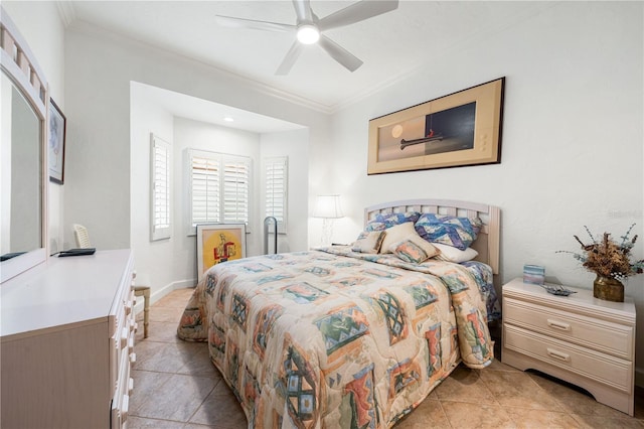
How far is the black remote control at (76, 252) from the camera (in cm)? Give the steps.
Edges: (57, 253), (96, 250)
Physical size parallel to the image plane ≈ 25.1 cm
Size in pixels = √((96 − 57)² + (253 − 250)²) = 39 px
Focal length ≈ 260 px
Distance = focal length × physical size ÷ size in pixels = 260 × 25.1 ÷ 39 = 167.3 cm
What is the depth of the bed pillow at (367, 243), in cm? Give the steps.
Edges: (352, 243), (382, 243)
Physical size parallel to the image plane ≈ 30.9 cm
Size in pixels = 382 − 352 = 30 px
Distance = focal length × physical size ÷ size in pixels = 260 × 30.9 ÷ 30 = 267.8 cm
